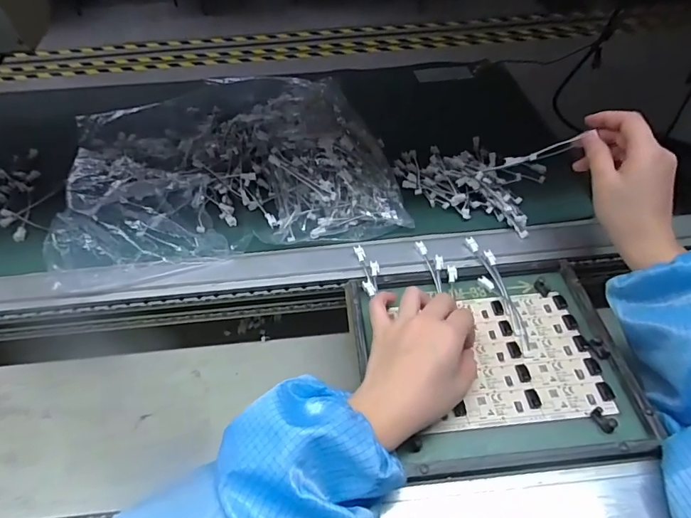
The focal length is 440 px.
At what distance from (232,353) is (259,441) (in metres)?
0.273

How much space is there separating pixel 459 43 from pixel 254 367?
2046 millimetres

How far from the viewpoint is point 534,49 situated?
2012 millimetres

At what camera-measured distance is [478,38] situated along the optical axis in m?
2.094

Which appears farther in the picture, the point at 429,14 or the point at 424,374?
the point at 429,14

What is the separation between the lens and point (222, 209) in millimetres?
545

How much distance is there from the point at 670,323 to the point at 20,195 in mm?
734

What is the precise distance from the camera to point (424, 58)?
2.080m

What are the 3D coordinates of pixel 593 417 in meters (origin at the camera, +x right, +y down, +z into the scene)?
(0.208, 0.132, 0.364)

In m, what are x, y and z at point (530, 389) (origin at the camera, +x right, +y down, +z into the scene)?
(0.163, 0.115, 0.383)

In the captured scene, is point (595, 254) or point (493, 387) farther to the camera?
point (595, 254)

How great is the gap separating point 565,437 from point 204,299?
1.218 feet

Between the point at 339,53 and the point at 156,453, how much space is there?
2.116 m

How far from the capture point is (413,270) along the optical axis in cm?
48.0

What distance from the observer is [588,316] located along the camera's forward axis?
0.421m

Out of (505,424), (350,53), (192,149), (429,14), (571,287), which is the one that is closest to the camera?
(505,424)

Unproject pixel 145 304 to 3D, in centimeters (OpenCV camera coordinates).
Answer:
(-21.8, 5.0, 47.5)

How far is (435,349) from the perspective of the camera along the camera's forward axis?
337 millimetres

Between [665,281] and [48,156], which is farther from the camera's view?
[48,156]

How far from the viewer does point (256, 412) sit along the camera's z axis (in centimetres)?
29.6

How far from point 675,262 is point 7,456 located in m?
0.660

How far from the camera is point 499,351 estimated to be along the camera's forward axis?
0.410m

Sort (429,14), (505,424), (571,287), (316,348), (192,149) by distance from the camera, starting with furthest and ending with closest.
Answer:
(429,14)
(192,149)
(316,348)
(571,287)
(505,424)
